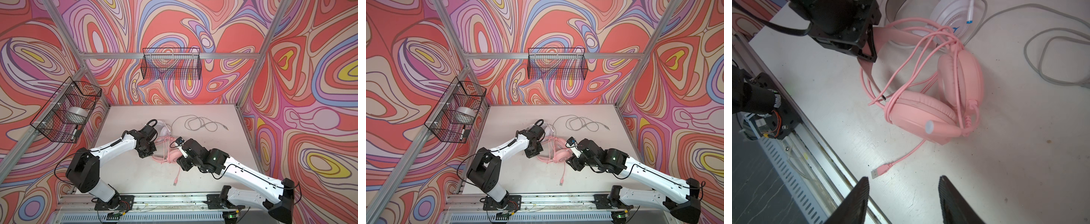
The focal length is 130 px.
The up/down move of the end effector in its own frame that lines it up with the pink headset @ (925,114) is 1.4 centimetres up.
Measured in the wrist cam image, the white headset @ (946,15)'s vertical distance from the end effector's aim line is 13.2 centimetres up.
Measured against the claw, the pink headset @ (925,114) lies right.
